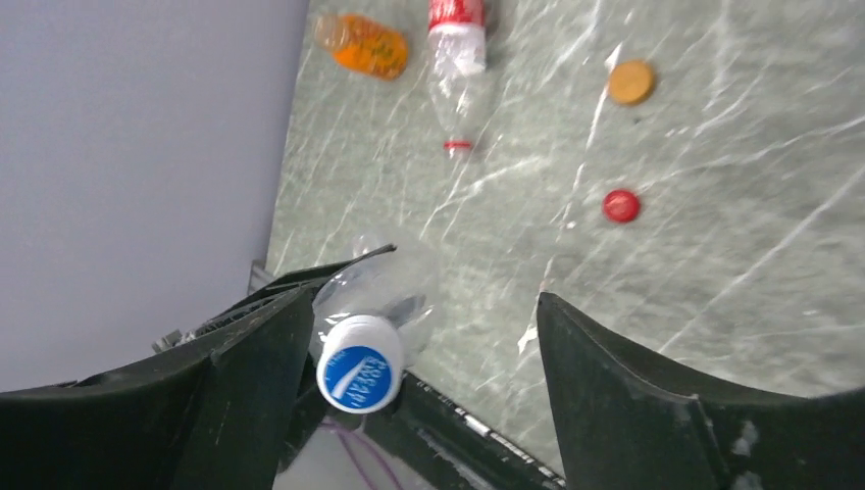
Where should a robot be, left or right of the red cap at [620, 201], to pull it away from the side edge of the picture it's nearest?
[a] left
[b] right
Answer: [a]
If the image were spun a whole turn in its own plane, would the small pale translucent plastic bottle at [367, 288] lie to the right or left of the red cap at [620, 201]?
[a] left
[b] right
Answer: [a]
